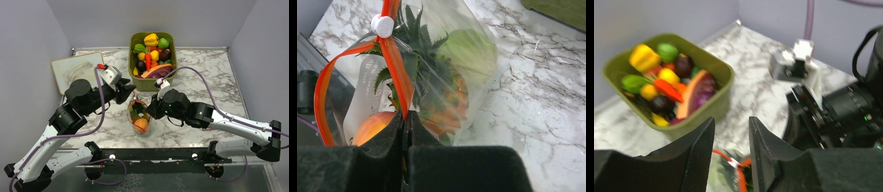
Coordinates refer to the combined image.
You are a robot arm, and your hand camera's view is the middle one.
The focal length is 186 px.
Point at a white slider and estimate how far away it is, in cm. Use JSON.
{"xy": [382, 25], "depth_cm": 13.0}
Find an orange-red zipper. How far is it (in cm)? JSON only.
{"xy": [397, 72], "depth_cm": 12.9}
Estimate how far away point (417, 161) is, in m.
0.033
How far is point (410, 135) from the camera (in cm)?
9.3
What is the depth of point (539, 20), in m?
0.331
